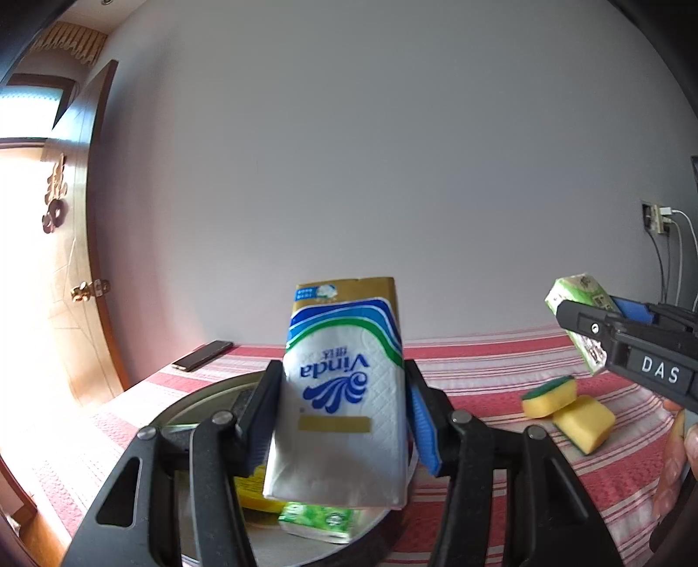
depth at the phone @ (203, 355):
21 in.
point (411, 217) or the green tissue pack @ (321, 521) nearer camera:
The green tissue pack @ (321, 521).
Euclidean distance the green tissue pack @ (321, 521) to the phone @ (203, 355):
20 in.
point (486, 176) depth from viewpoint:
17 in.
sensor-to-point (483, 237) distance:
18 in.
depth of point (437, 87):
15 in.
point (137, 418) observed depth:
12 in.
